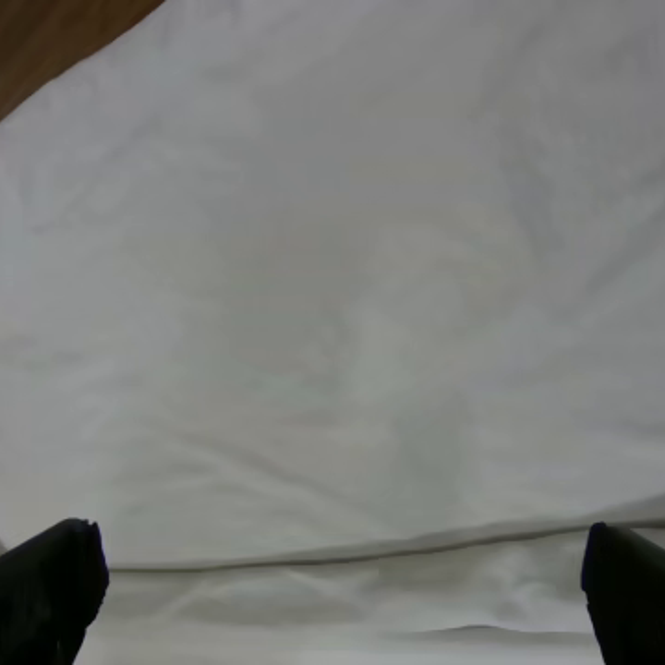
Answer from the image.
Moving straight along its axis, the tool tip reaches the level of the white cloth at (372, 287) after 0.146 m.
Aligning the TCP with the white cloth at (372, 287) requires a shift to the right.
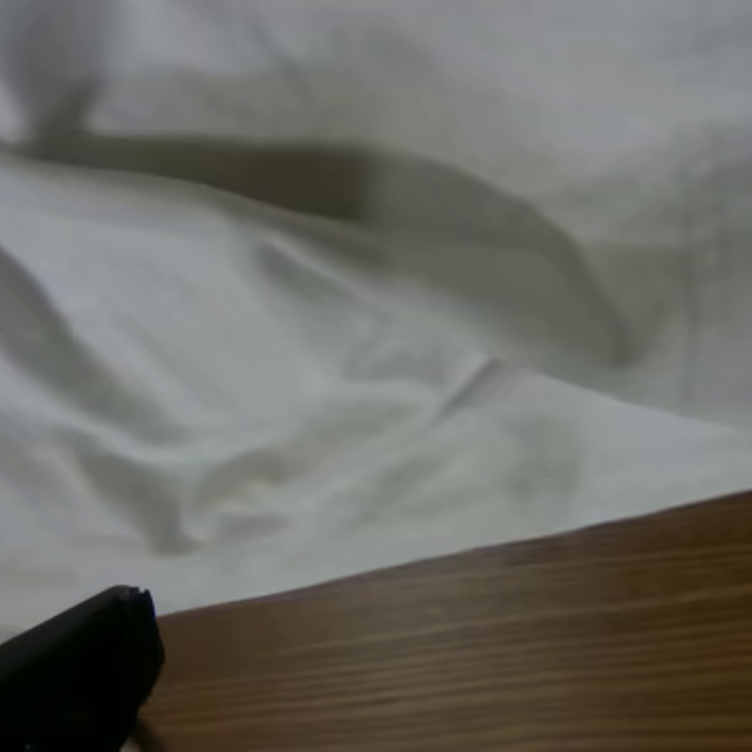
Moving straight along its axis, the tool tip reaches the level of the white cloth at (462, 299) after 0.081 m.
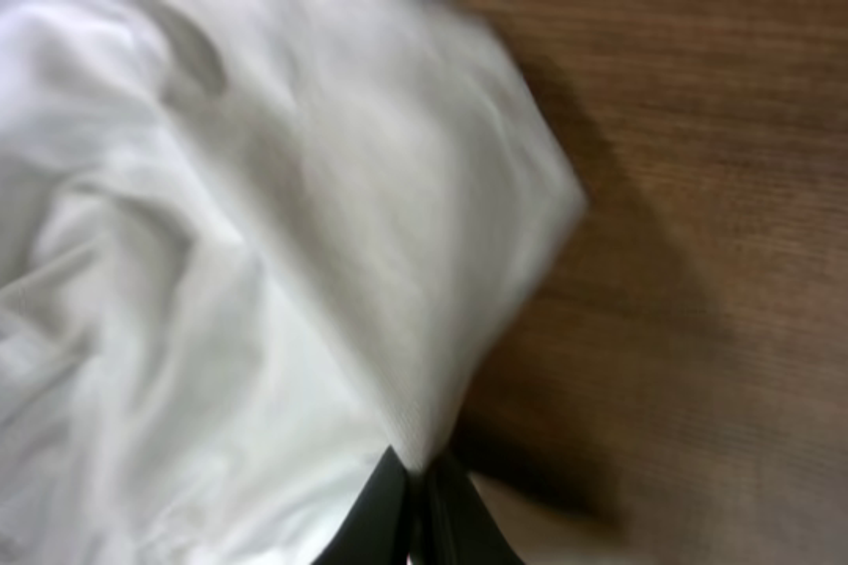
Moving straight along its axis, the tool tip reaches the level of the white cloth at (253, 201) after 0.112 m.
